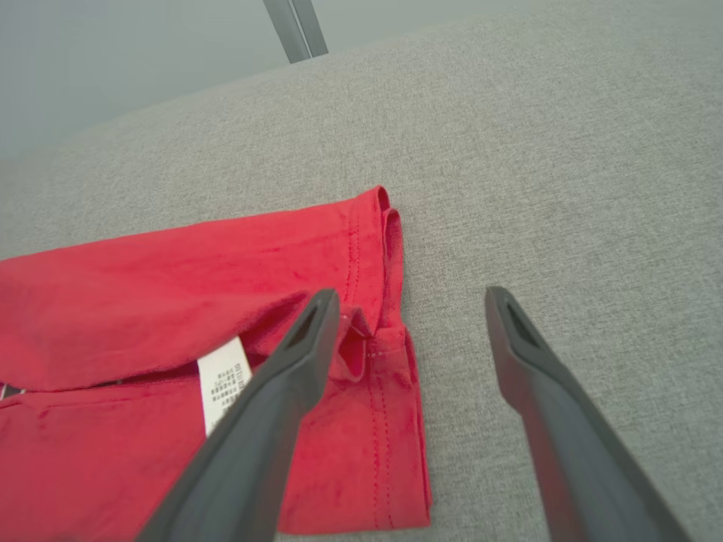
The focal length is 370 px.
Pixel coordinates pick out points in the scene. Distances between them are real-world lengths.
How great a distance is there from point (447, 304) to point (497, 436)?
0.057 m

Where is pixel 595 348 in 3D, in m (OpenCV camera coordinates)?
(0.094, 0.031, 0.140)

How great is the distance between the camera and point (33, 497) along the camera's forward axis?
0.160m

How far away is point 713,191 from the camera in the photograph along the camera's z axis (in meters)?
0.161

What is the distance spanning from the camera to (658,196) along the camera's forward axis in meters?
0.167

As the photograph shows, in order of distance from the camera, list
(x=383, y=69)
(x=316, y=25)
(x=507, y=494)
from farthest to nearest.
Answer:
(x=316, y=25) > (x=383, y=69) > (x=507, y=494)

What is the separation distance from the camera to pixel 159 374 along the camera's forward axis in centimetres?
17.7

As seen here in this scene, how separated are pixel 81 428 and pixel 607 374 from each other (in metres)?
0.224

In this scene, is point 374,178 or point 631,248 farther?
point 374,178

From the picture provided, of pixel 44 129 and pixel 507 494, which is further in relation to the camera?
pixel 44 129

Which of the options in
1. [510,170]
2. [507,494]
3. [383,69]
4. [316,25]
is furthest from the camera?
[316,25]

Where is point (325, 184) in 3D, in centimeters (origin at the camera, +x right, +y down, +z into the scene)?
(-2.2, -5.3, 23.0)

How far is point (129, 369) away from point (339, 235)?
0.113 m

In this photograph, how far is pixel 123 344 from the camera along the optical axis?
180mm

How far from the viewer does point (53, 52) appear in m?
0.615

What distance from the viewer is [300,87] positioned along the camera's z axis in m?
0.328

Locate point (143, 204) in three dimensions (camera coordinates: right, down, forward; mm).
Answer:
(-153, -47, 273)

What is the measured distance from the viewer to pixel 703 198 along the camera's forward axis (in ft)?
0.525

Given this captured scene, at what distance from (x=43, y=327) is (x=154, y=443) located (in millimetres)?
88

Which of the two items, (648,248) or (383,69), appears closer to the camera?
(648,248)

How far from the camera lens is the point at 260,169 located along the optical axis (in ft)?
0.846

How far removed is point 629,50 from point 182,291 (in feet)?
1.091

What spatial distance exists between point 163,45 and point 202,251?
589 mm
